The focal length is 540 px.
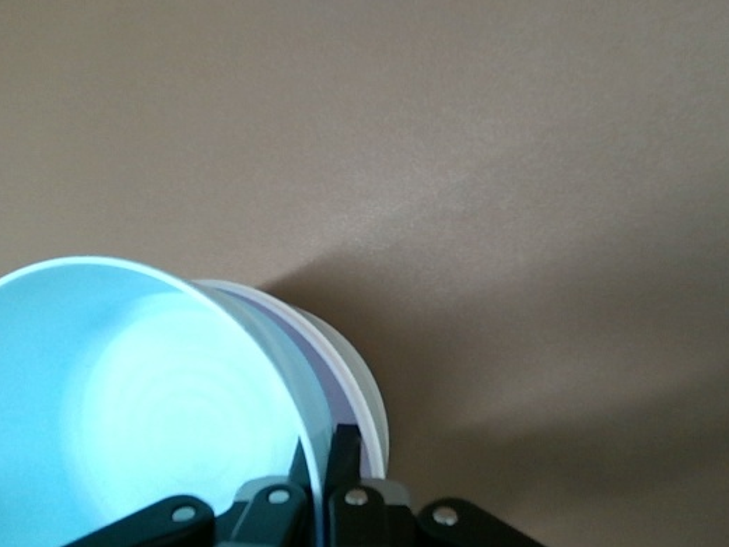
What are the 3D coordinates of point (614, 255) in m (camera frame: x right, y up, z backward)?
(0.083, 0.006, -0.178)

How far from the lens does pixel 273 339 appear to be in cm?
14.5

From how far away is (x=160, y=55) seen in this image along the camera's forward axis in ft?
0.758

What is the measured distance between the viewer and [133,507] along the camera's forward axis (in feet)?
0.548

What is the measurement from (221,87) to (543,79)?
0.417 ft

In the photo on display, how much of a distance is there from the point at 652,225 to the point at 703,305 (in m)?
0.030

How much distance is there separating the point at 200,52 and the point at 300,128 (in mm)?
58

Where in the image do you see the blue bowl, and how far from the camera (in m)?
(88,399), 0.168 m

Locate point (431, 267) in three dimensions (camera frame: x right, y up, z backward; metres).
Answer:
(0.024, 0.002, -0.197)

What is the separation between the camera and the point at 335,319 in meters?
0.209

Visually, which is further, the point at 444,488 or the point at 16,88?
the point at 16,88

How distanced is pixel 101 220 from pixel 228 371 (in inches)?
4.93

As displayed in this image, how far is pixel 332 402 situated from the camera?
0.516 ft

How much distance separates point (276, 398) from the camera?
0.523 feet

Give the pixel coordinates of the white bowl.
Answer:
(367, 391)

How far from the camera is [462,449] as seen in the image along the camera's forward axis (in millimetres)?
196

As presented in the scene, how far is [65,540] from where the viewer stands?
0.160 m

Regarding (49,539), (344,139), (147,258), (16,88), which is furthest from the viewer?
(16,88)

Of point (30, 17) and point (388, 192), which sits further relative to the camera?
point (30, 17)
